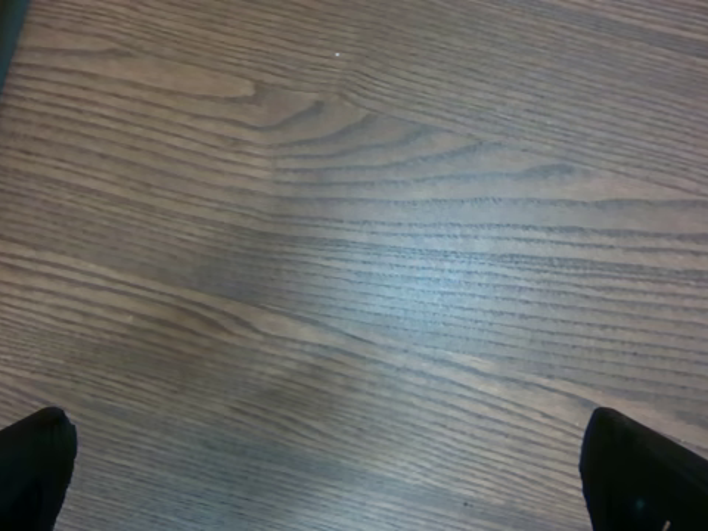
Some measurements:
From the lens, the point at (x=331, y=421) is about 257 millimeters away.
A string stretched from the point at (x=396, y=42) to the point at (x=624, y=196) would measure 157 millimeters.
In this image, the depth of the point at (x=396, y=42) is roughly 277 millimeters.
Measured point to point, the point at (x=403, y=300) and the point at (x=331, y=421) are 76 millimeters apart.
